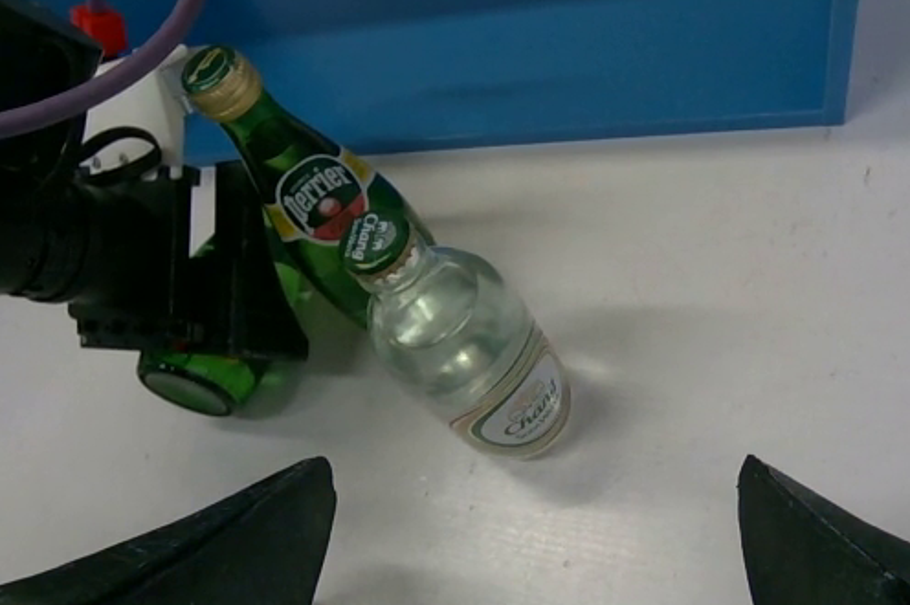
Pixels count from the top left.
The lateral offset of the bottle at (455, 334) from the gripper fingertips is 3.5 cm left.
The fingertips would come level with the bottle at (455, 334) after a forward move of 11.2 cm.
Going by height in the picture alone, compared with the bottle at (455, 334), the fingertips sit lower.
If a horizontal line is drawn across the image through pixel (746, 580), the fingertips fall above it.
